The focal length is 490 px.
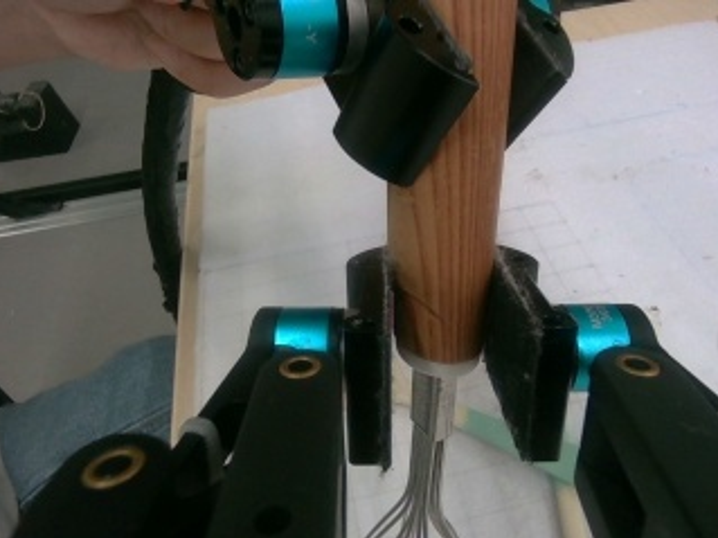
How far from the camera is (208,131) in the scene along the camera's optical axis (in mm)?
428

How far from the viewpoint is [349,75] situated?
7.4 centimetres

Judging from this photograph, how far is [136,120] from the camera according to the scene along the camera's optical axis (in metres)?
1.660

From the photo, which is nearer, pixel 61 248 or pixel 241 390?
pixel 241 390

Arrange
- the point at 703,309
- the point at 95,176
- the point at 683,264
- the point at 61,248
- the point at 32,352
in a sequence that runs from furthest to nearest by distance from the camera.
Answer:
the point at 95,176 → the point at 61,248 → the point at 32,352 → the point at 683,264 → the point at 703,309

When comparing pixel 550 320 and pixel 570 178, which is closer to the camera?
pixel 550 320

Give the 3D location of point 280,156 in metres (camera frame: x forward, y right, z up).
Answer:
(0.393, -0.062, 0.090)

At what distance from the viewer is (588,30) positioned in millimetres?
504

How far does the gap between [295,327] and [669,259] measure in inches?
11.27

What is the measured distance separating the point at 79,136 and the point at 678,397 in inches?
74.58

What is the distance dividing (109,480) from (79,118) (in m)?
1.963

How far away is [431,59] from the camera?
0.064m

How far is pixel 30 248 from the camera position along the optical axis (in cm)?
131.9

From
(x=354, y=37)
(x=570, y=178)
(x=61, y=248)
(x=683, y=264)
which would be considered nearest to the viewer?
(x=354, y=37)

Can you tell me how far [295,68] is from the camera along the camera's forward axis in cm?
7.7

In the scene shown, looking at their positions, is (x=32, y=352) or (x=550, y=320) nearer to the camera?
(x=550, y=320)

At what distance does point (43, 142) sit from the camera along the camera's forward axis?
1.557 metres

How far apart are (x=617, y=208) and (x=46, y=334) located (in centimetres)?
120.8

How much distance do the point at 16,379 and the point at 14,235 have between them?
483mm

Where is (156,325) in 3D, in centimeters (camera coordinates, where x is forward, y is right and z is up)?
(110.0, -44.3, -12.4)

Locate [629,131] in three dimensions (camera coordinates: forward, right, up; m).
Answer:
(0.367, 0.210, 0.107)

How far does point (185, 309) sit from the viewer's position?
0.306 meters

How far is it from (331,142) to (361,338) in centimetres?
34.1
